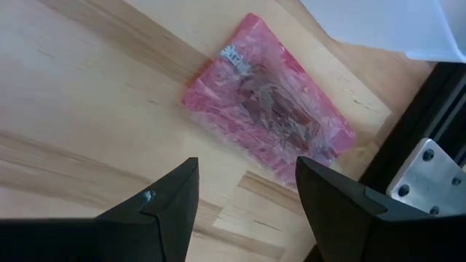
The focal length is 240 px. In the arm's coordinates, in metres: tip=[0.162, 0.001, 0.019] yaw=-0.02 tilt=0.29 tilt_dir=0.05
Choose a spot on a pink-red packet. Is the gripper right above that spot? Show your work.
Pink-red packet: at (269, 119)
Where the gripper would land: (233, 142)
Gap right in the image ≈ 0.022 m
Gap up in the image ≈ 0.012 m
Image right, in the arm's axes = (cos(yaw), sin(yaw)) = (cos(-0.02), sin(-0.02)) = (1.000, -0.020)
Image up, in the arm's axes = (-sin(yaw), cos(yaw)) = (0.020, 1.000)
Move = gap right * image right + gap up * image up = 0.022 * (1.000, -0.020) + 0.012 * (0.020, 1.000) = (0.022, 0.012) m
New position = tip + move = (0.162, 0.001) + (0.022, 0.012) = (0.184, 0.013) m
Length of the move = sqrt(0.022^2 + 0.012^2) = 0.025 m
Lined up (within 0.02 m)? 0.025 >= 0.02, so no
